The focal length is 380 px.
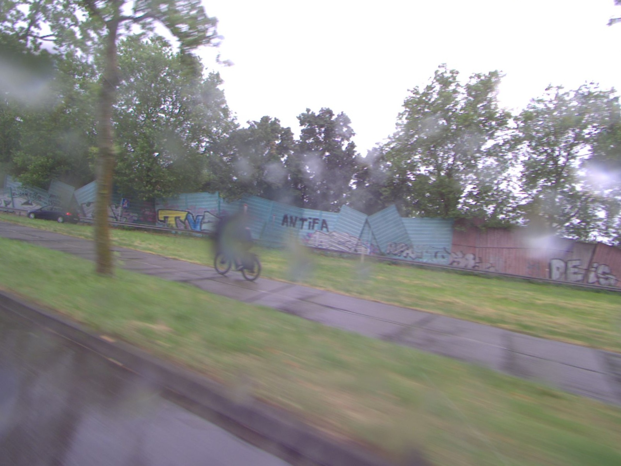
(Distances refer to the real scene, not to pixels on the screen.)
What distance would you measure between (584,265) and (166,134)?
3989 cm

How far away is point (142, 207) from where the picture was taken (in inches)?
1551

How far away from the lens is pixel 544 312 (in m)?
12.4

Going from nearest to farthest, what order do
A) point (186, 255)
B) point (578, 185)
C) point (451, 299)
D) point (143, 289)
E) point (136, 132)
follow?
point (143, 289), point (451, 299), point (186, 255), point (578, 185), point (136, 132)

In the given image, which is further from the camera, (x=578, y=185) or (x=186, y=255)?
(x=578, y=185)

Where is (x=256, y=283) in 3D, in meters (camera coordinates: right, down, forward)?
(-1.53, 1.39, 11.08)

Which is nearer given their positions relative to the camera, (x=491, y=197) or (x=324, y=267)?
(x=324, y=267)

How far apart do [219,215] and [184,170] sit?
5.30 m

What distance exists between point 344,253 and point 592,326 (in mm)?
25336

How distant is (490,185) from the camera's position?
105ft

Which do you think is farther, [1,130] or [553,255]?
[1,130]

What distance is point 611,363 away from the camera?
614 centimetres

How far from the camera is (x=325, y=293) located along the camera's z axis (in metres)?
10.6

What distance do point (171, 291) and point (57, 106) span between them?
699 inches

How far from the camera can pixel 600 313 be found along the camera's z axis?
512 inches

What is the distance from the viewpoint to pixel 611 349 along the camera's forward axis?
7188 mm

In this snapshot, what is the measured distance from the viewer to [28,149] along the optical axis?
129 feet

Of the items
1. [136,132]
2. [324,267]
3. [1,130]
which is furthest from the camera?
[1,130]

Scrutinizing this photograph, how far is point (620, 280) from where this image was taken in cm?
3268

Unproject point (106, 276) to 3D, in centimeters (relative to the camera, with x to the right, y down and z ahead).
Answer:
(-387, 81, 757)

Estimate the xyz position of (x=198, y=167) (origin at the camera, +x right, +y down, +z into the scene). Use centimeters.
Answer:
(-1148, -649, 4076)

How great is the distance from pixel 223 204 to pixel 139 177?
854cm

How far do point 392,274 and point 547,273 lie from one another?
21321 millimetres
